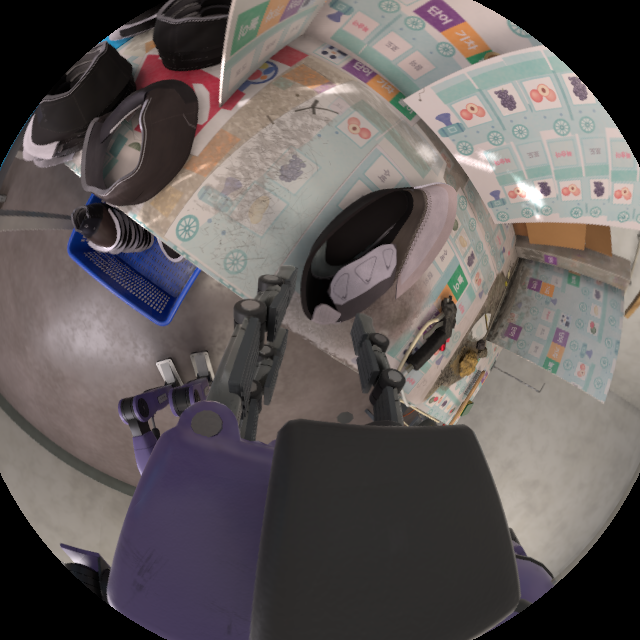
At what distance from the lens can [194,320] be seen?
90.1cm

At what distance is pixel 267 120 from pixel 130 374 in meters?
1.269

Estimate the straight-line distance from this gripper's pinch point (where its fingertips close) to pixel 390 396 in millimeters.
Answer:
72

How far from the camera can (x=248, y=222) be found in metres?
0.234

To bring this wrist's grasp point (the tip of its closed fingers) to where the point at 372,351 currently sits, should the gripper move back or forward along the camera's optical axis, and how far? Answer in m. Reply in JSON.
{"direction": "back", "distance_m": 0.027}

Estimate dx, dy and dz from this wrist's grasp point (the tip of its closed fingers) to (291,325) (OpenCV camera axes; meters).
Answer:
(-0.042, 0.000, 0.149)

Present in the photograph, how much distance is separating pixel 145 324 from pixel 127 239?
475 millimetres

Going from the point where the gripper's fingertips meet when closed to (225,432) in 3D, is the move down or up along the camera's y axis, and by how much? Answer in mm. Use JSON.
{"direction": "down", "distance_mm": 17}

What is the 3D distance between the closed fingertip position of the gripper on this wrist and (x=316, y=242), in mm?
143

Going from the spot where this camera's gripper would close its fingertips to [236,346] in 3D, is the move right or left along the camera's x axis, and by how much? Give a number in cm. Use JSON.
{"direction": "left", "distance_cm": 2.9}

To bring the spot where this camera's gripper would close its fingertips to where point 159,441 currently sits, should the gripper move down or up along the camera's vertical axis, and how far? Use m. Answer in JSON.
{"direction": "down", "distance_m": 0.018}

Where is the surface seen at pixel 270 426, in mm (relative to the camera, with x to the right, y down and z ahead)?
(-333, 716, 1289)

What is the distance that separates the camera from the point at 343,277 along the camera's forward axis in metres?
0.257

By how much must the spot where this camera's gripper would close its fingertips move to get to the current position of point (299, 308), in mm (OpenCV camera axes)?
(-30, -24, 145)

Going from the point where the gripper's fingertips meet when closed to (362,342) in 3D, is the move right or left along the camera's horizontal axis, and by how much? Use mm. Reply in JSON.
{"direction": "right", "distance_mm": 28}

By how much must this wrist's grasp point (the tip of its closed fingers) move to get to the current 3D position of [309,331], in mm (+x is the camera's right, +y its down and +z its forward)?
(-17, 9, 164)

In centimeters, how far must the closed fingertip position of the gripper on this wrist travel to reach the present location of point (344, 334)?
19.7

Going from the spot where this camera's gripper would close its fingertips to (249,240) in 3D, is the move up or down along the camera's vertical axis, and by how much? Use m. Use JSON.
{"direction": "up", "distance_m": 0.106}

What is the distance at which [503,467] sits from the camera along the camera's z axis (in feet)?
3.645

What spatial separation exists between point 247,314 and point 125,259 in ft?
3.486
